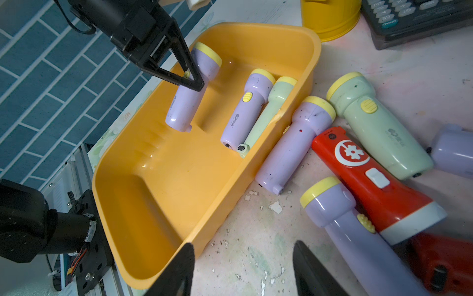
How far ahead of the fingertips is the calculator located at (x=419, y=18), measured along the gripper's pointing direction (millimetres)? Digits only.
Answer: 200
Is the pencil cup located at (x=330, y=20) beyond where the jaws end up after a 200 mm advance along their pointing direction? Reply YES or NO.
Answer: YES
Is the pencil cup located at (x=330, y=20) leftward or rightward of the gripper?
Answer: right
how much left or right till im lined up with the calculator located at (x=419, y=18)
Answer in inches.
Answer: right 9.0
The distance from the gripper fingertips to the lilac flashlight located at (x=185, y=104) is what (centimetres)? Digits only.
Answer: 20.9
